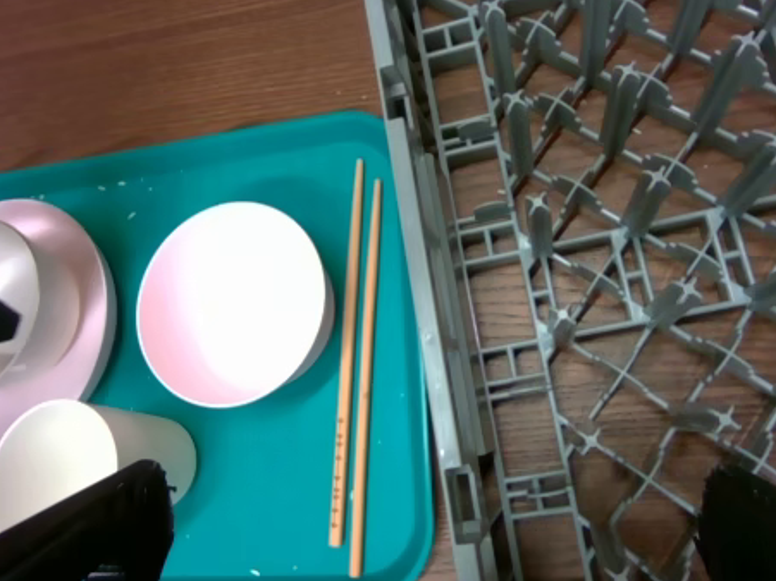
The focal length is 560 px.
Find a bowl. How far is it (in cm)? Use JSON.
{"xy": [234, 299], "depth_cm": 36.1}
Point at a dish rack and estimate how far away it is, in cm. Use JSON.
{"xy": [689, 150], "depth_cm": 32.2}
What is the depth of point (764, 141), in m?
0.298
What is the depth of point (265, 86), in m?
0.409
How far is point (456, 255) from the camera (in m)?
0.332
